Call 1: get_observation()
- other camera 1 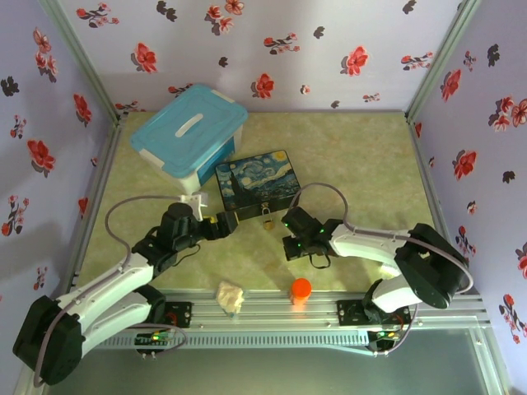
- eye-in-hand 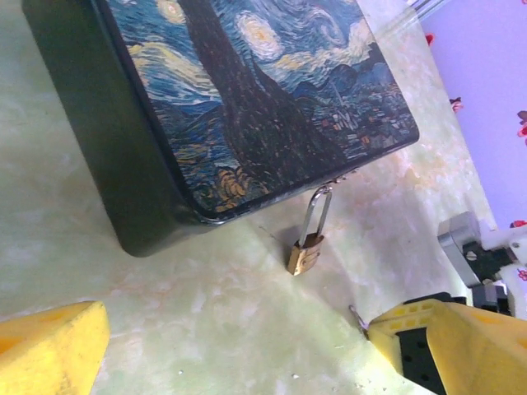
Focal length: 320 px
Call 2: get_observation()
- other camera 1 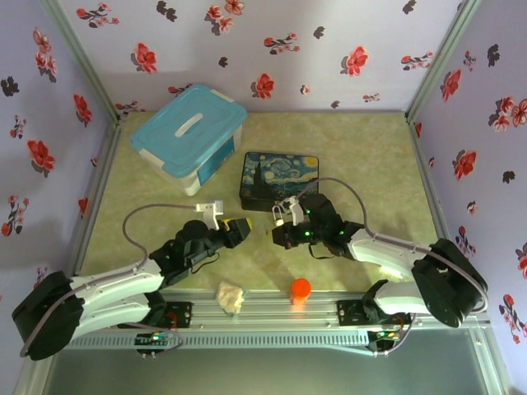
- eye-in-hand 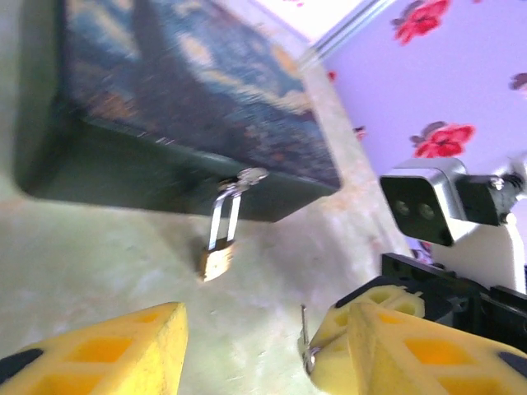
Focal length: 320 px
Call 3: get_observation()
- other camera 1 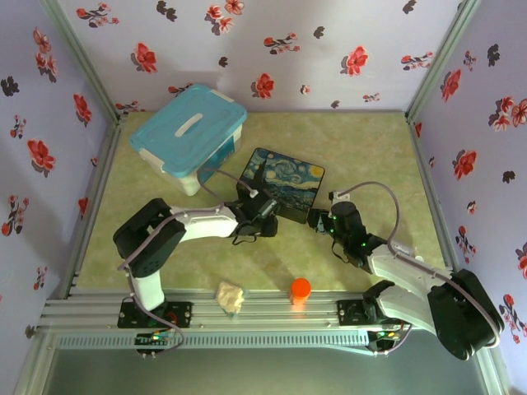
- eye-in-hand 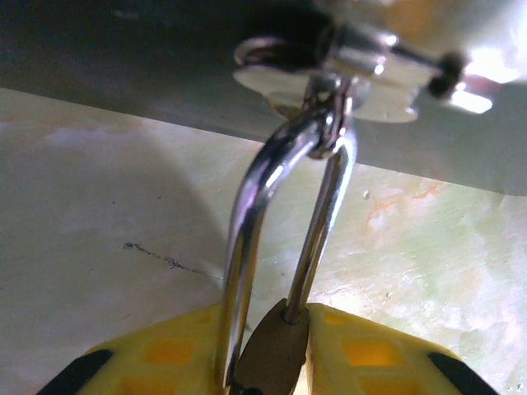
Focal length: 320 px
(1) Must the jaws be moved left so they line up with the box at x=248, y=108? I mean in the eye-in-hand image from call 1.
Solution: Yes
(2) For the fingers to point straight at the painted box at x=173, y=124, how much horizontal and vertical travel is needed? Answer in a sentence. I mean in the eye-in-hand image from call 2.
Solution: Move 5 cm left and 2 cm up.
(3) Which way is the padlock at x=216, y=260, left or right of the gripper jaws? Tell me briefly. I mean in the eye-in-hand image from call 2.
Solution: Left, no doubt.
